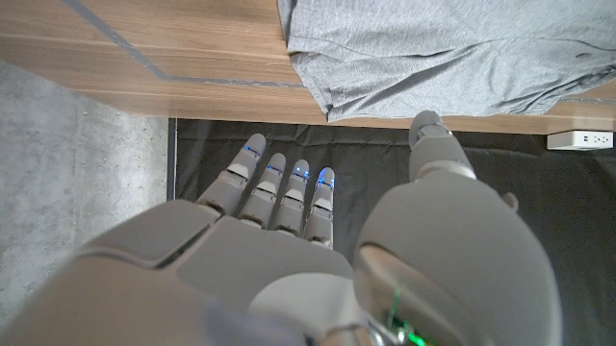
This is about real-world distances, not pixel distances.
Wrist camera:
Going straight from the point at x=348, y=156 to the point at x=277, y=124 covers 9.1 inches.
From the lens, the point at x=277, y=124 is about 25.1 inches away.
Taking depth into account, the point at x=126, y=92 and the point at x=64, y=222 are 10.5 inches apart.
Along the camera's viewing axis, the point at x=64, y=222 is 16.6 inches out.
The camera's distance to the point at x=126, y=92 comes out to 17.1 inches.
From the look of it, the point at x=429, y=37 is 9.4 inches from the camera.
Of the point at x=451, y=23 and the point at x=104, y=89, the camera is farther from the point at x=104, y=89.
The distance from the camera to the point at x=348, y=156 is 25.4 inches.
